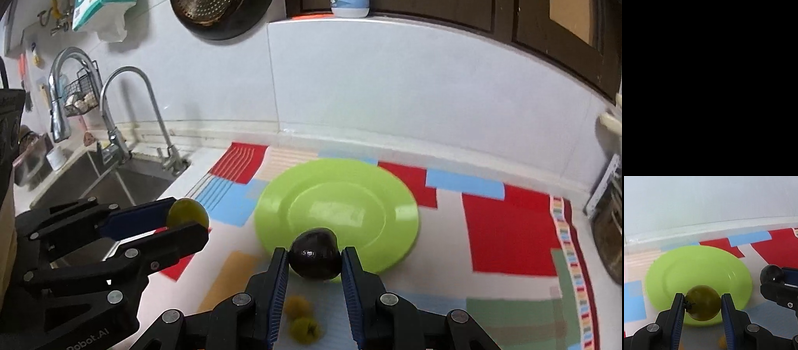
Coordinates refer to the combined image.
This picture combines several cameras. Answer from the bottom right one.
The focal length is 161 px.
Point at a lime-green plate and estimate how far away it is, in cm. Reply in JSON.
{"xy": [678, 270], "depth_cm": 35.3}
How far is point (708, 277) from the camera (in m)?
0.345
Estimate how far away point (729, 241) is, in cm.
44.7
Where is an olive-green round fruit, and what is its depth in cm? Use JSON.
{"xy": [705, 305], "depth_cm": 10.7}
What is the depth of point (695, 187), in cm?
35.6
